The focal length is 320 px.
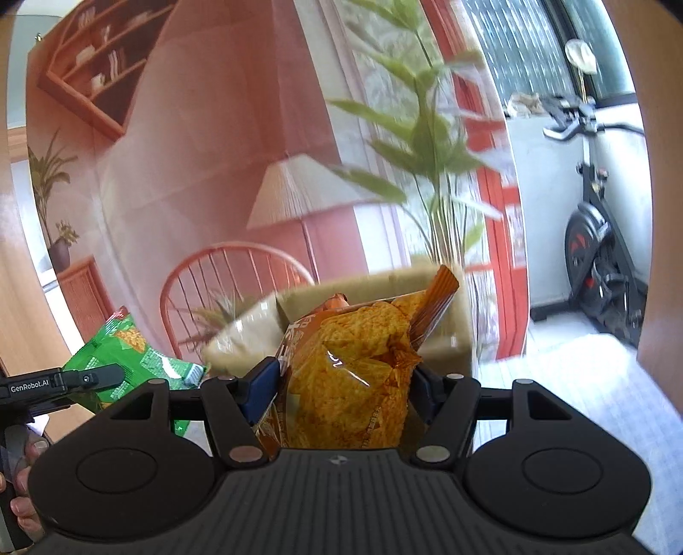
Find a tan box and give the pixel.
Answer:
[444, 333]

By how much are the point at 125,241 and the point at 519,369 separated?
2.879 feet

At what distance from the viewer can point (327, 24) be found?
1.649 ft

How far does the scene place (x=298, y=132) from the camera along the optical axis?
22.80 inches

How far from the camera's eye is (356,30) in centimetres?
50.9

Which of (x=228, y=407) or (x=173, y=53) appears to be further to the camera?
(x=173, y=53)

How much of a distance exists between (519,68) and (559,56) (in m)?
0.28

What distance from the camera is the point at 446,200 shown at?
0.62 m

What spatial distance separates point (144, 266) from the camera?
0.65m

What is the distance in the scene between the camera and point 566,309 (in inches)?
51.62

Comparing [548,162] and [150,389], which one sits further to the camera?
[548,162]

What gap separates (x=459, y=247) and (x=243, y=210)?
1.521 feet

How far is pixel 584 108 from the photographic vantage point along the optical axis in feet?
2.85

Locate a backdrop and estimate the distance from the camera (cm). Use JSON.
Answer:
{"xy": [212, 149], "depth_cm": 58.1}

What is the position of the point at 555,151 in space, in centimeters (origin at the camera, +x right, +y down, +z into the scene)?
(109.9, -67.6, 123.5)

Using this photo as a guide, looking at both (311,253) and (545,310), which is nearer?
(311,253)

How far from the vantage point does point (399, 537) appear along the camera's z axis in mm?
36

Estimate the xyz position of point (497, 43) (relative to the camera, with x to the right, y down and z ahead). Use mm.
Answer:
(919, -1394, 1267)

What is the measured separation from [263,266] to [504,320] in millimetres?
584

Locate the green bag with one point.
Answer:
[128, 359]

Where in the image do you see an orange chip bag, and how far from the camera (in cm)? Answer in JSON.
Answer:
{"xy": [355, 368], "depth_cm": 10.9}
